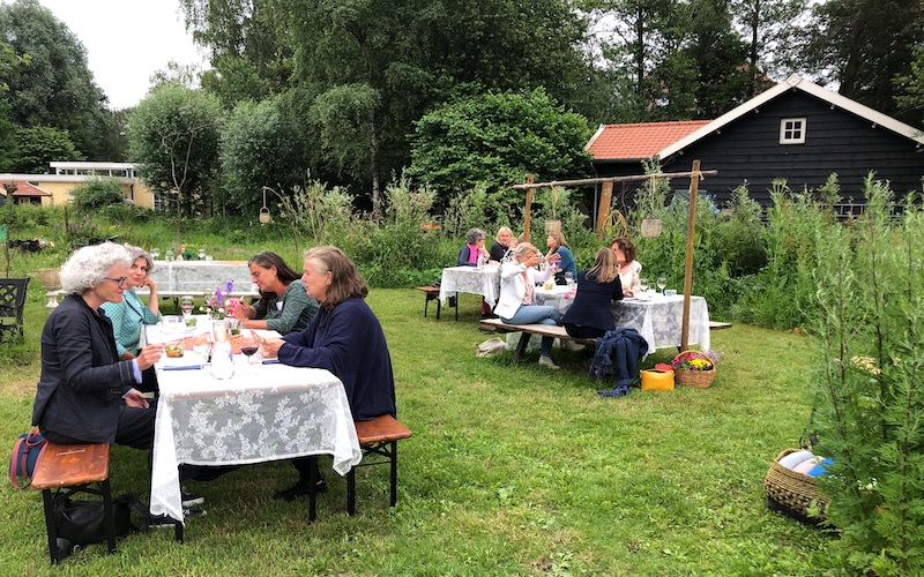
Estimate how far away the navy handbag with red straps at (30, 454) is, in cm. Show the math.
Opposite edges: (36, 428), (13, 487)
Physical span ~ 32.6 cm
Apparent span = sqrt((36 - 13)**2 + (487 - 428)**2) = 63 px
Focal length ~ 620 px
Depth = focal length * physical span / apparent span = 620 * 32.6 / 63 = 320.8 cm
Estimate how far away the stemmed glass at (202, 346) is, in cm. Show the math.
Opposite edges: (200, 334), (204, 363)
Physical span ~ 16.4 cm
Apparent span = sqrt((204 - 200)**2 + (363 - 334)**2) = 29 px
Depth = focal length * physical span / apparent span = 620 * 16.4 / 29 = 350.6 cm
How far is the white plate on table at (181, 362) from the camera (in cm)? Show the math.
Opposite edges: (156, 363), (205, 363)
Physical span ~ 26.5 cm
Apparent span = 205 - 156 = 49 px
Depth = focal length * physical span / apparent span = 620 * 26.5 / 49 = 335.3 cm
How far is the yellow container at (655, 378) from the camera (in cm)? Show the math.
Opposite edges: (640, 380), (674, 380)
Physical span ~ 32.8 cm
Apparent span = 674 - 640 = 34 px
Depth = focal length * physical span / apparent span = 620 * 32.8 / 34 = 598.1 cm
